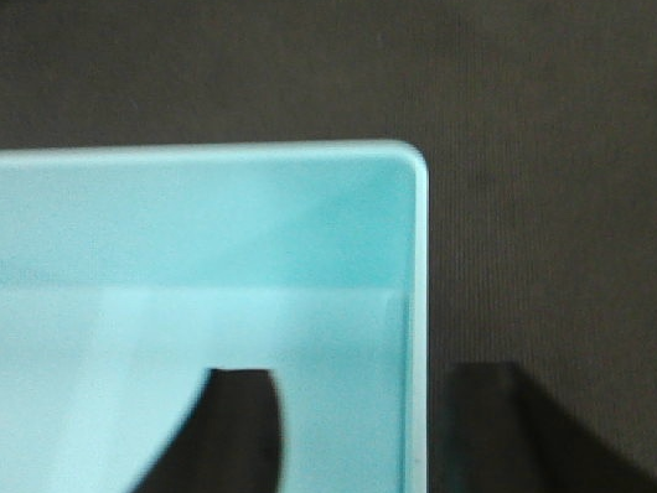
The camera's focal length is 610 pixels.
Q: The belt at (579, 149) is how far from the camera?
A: 13.4 inches from the camera.
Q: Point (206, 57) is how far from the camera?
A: 16.2 inches from the camera.
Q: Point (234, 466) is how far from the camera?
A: 3.2 inches from the camera.
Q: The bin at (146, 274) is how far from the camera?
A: 11.9 inches from the camera.
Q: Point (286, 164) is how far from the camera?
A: 9.0 inches from the camera.
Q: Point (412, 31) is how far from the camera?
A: 15.7 inches from the camera.
